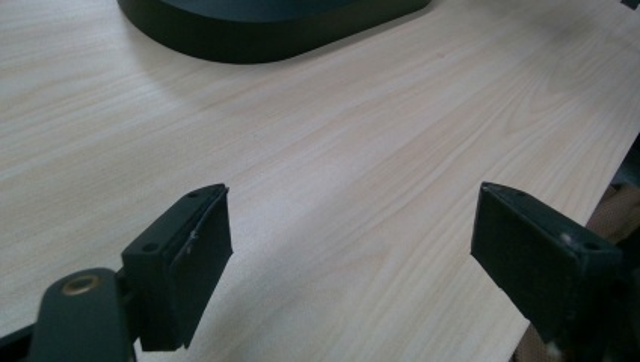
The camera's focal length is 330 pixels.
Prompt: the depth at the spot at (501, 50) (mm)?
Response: About 288 millimeters

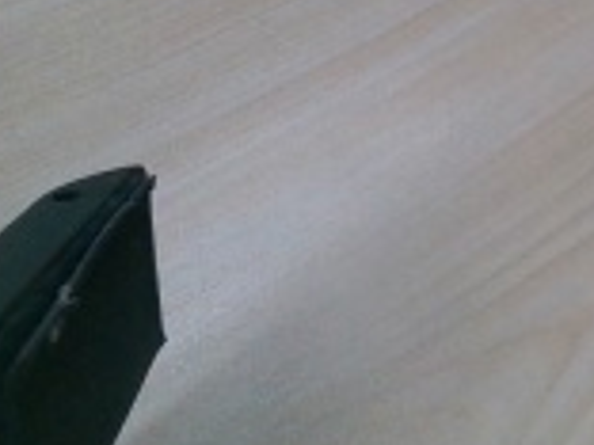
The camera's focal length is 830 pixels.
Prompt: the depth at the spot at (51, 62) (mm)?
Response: About 167 millimeters

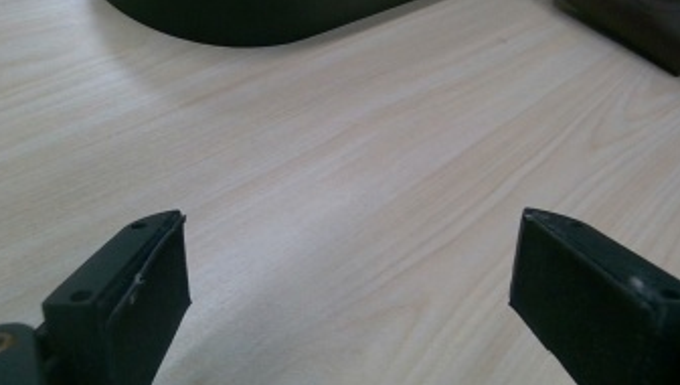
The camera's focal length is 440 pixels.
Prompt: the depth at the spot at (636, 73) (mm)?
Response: About 289 millimeters

